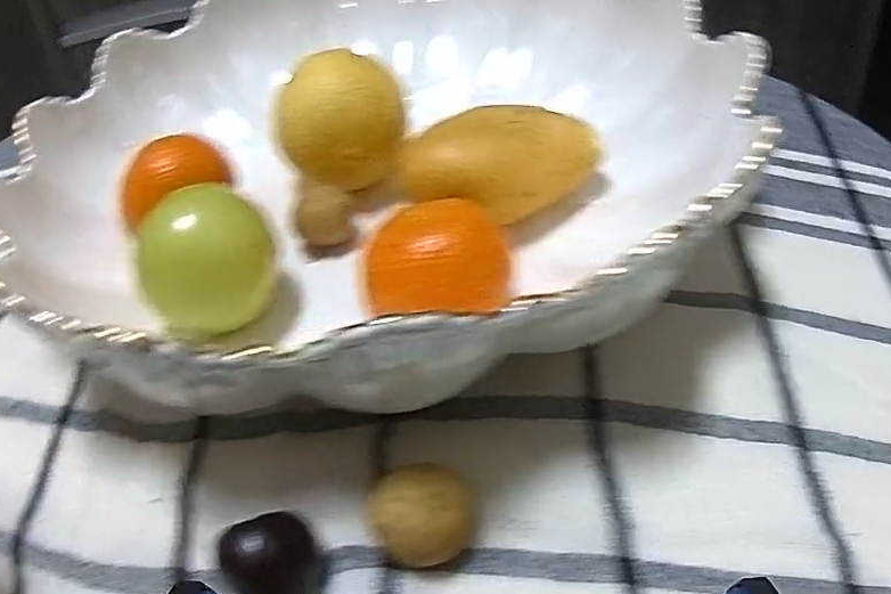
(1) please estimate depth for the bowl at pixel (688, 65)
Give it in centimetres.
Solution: Its depth is about 23.9 cm.
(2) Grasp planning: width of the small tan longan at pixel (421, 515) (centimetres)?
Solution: roughly 2.7 cm
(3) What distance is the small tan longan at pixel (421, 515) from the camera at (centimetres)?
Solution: It's roughly 16.6 cm from the lens.
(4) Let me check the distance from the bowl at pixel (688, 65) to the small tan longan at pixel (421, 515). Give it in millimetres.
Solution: Looks like 196 mm.
